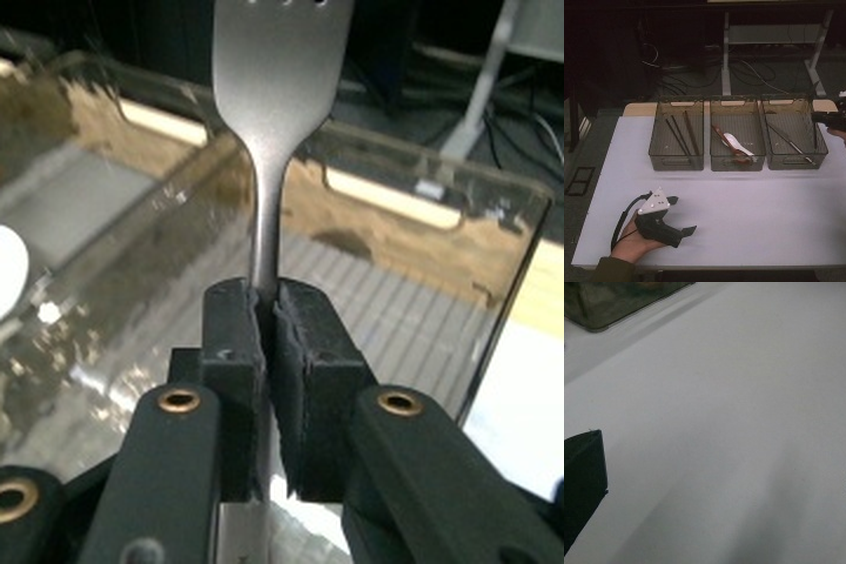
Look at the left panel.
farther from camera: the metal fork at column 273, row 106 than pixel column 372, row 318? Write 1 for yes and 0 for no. 0
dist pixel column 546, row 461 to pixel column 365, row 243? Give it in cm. roughly 15.0 centimetres
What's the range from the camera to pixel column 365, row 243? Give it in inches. Around 13.1 inches.
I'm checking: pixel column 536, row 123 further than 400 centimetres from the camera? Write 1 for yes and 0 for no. 0
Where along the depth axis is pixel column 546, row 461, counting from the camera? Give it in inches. Roughly 9.9 inches from the viewpoint.
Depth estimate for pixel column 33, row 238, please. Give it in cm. It's roughly 33.3 centimetres from the lens.
